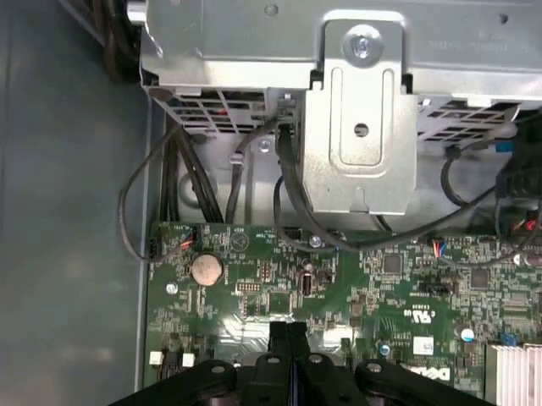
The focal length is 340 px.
Say the depth of the metal drive cage at (360, 111). I need it in inches. Return JSON.
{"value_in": 5.6}
I need to know which of the spot at (389, 373) and the spot at (83, 330) is farther from the camera. Return JSON.
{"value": "spot at (83, 330)"}
If you stretched a string from the spot at (83, 330) straight to the metal drive cage at (360, 111), how long would it be? I need it in inches. Return JSON.
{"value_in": 6.2}
Distance from the spot at (389, 373) to the spot at (461, 358)? I need it in inches. Return JSON.
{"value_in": 6.2}
Estimate the distance between the camera and the spot at (461, 358). I need it in inches. Return JSON.
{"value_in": 8.6}
Guess how far the spot at (514, 303) is from the lens. I need it in inches. Return JSON.
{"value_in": 8.7}
